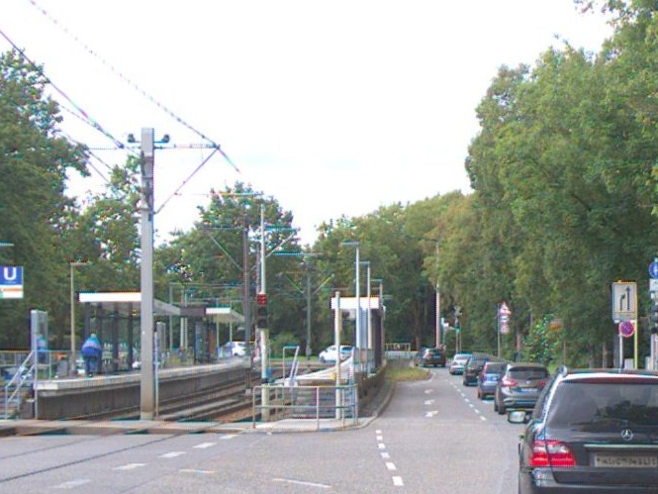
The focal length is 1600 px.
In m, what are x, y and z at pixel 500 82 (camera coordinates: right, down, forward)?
(7.45, -6.84, 69.96)

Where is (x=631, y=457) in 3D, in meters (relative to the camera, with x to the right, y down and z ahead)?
(2.46, 1.63, 12.78)

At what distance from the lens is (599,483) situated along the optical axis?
502 inches

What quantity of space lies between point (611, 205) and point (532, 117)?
29.1 ft

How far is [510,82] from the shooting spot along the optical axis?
6913 centimetres

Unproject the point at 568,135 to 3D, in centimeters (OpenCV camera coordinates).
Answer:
(1017, -458, 6766)

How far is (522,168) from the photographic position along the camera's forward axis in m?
65.5

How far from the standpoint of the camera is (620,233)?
60.1m

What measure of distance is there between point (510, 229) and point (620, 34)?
31.2 ft

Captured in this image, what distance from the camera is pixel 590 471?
12.8 m

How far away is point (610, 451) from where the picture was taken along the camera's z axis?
41.9 ft

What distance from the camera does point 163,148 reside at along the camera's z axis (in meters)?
44.9

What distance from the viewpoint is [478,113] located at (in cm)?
6988

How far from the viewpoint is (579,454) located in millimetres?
12781
